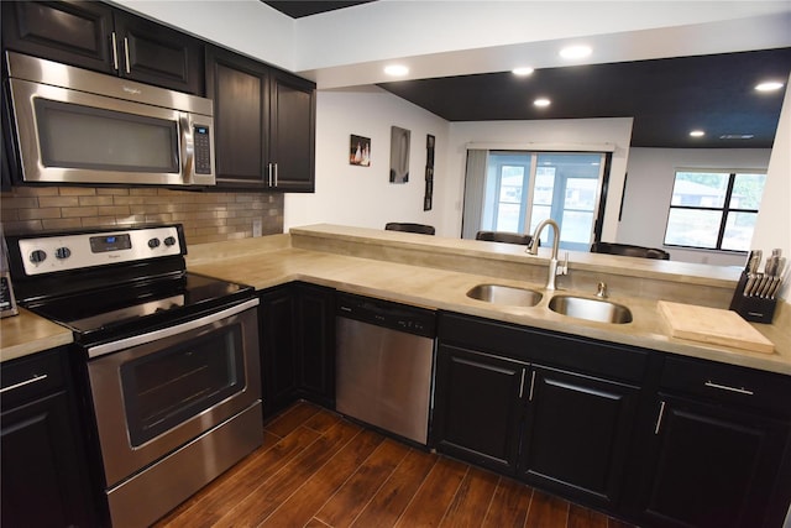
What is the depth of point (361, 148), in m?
3.752
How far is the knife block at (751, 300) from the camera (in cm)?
168.8
